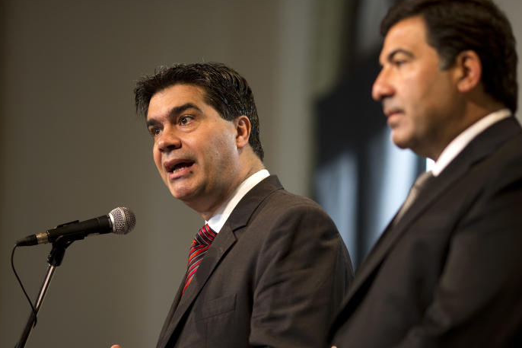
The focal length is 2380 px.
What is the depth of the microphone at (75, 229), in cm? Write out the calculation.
Edges: (17, 241), (135, 225)
Physical size parallel to the image plane ≈ 22.0 cm
Apparent size = √((135 - 17)² + (241 - 225)²) = 119 px
Depth = focal length × physical size / apparent size = 2380 × 22.0 / 119 = 440.0 cm
